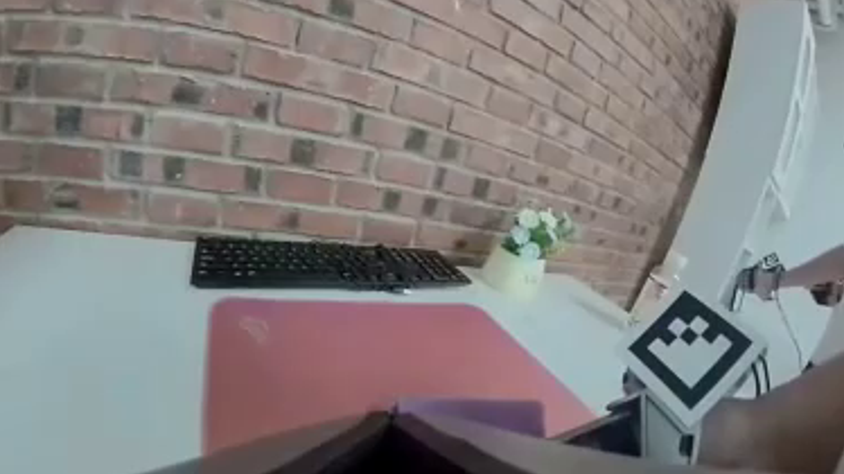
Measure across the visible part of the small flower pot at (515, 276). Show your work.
True span ≈ 11.8 cm
Opposite edges: (483, 265), (539, 283)
Span in the image = sqrt((539 - 483)^2 + (283 - 265)^2) = 59 px
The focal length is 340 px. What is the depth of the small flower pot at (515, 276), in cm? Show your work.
Depth = focal length * true span / span in the image = 340 * 11.8 / 59 = 68.0 cm
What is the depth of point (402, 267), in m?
0.57
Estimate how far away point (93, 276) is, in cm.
34.5
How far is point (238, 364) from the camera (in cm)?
29.8
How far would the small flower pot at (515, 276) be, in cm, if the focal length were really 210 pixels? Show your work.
Depth = focal length * true span / span in the image = 210 * 11.8 / 59 = 42.0 cm
